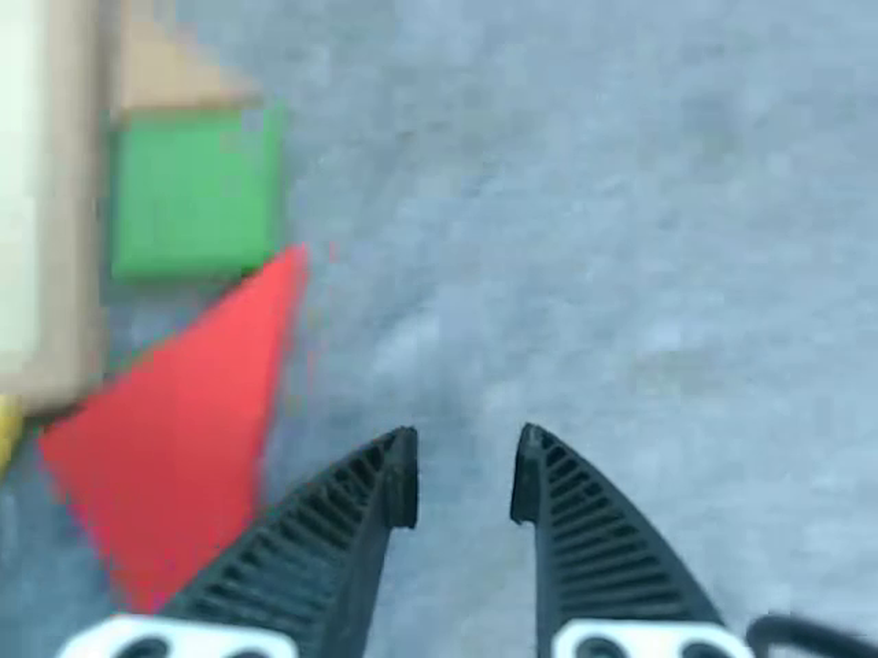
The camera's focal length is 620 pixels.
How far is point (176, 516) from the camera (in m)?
0.131
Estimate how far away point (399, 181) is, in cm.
15.1
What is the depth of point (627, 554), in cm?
9.1
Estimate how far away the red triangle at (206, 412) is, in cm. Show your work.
True size ≈ 3.8 cm
Opposite edges: (156, 346), (258, 480)
Size in the image = √((258 - 156)² + (480 - 346)²) = 168 px
Depth = focal length × true size / size in the image = 620 × 3.8 / 168 = 14.0 cm
